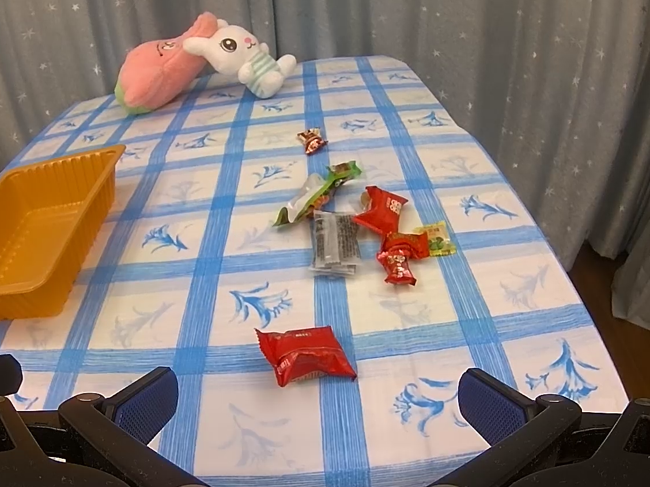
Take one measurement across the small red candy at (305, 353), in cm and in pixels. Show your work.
True span ~ 5.5 cm
Edge pixels: (266, 358), (342, 350)
Span in the image = sqrt((342 - 266)**2 + (358 - 350)**2) = 76 px
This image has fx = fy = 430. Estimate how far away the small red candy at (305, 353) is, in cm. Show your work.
Distance = focal length * true span / span in the image = 430 * 5.5 / 76 = 31.1 cm
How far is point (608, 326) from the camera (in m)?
1.20
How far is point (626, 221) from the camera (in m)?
1.25
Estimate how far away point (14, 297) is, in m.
0.34
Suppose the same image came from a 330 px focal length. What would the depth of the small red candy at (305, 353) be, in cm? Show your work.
Distance = focal length * true span / span in the image = 330 * 5.5 / 76 = 23.9 cm
